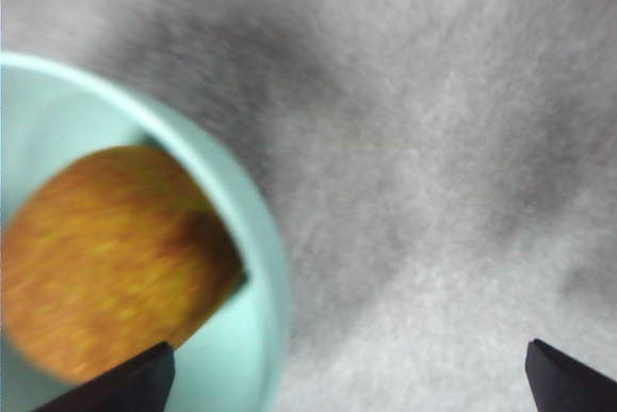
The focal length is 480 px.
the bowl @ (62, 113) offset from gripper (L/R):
Left: 0.078 m.
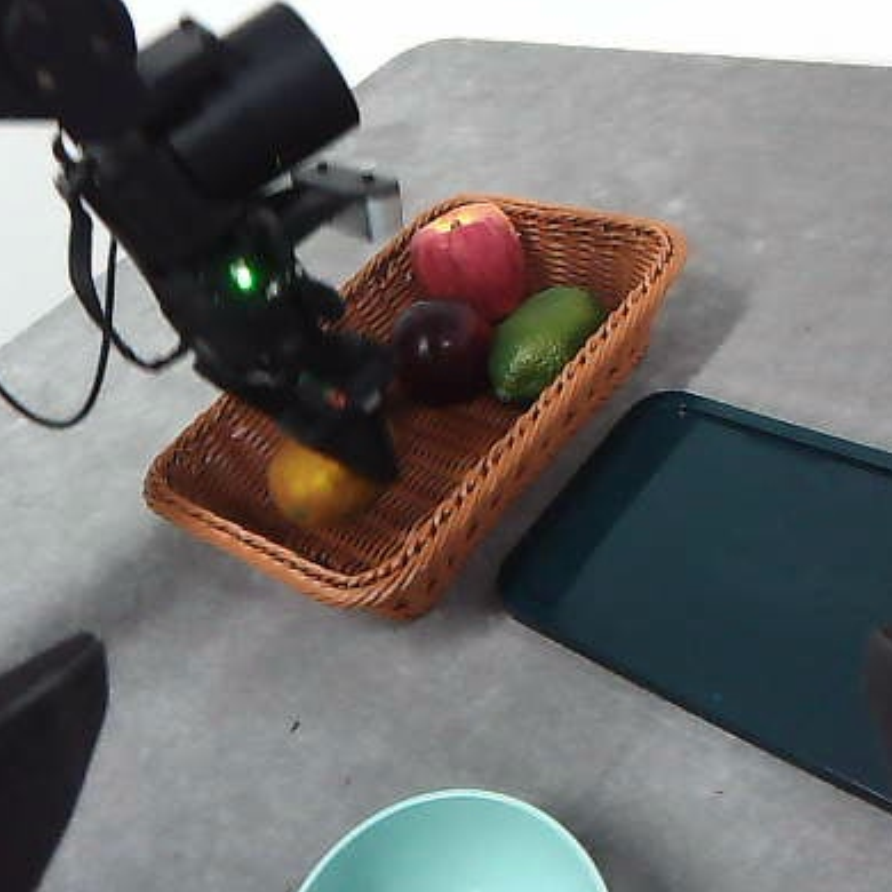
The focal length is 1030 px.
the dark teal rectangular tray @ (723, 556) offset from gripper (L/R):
Right: 0.112 m.
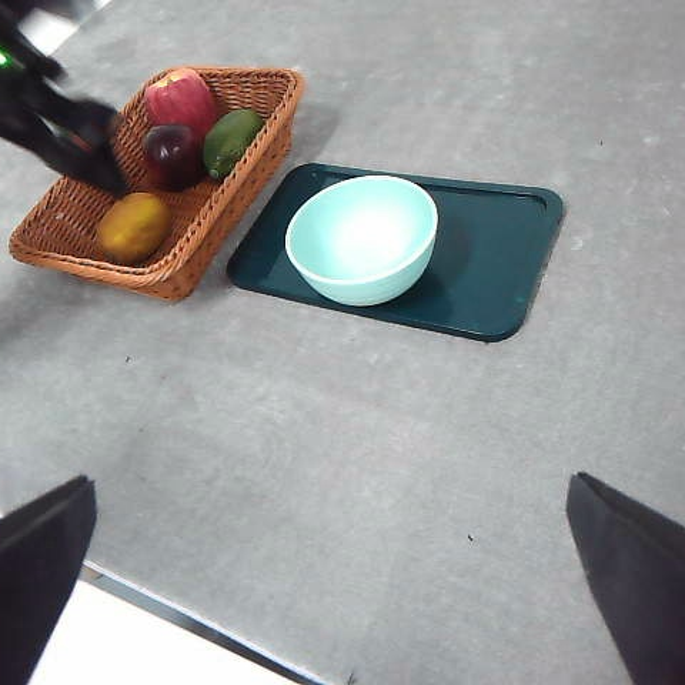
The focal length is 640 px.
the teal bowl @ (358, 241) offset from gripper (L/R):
Right: 0.024 m.
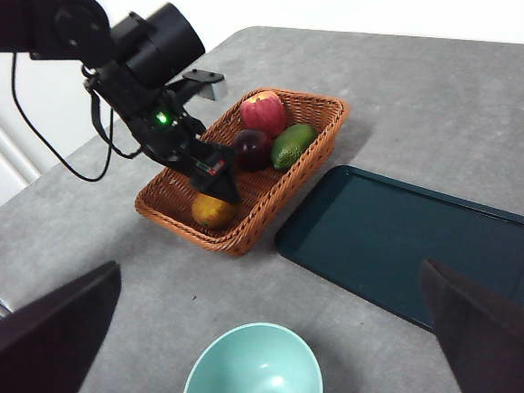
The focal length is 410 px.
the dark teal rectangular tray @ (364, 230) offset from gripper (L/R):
Right: 0.112 m.
